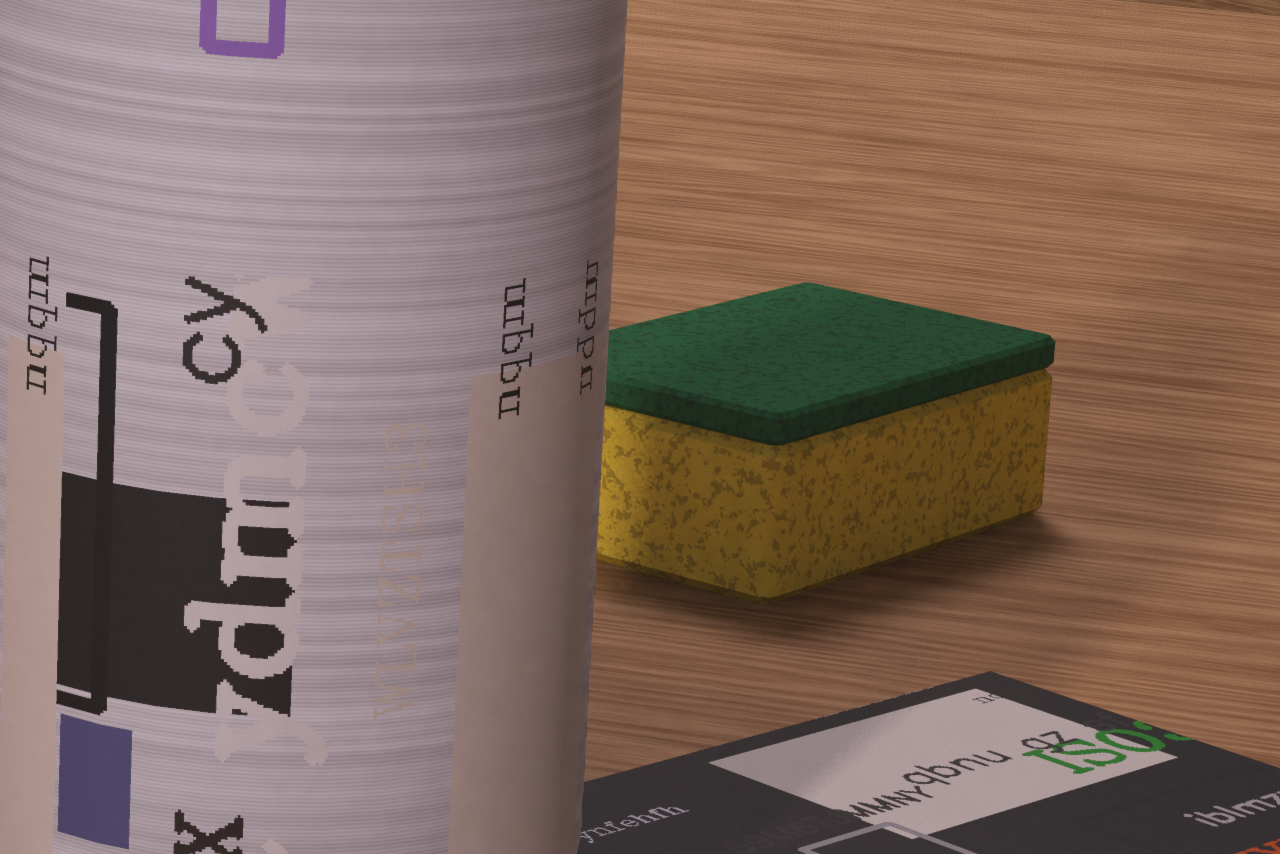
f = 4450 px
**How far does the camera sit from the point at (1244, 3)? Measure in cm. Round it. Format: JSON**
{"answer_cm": 351}

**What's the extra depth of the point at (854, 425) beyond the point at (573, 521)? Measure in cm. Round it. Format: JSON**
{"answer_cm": 27}

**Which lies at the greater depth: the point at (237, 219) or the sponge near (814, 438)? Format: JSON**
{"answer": "sponge near (814, 438)"}

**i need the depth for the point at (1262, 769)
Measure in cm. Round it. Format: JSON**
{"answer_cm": 65}

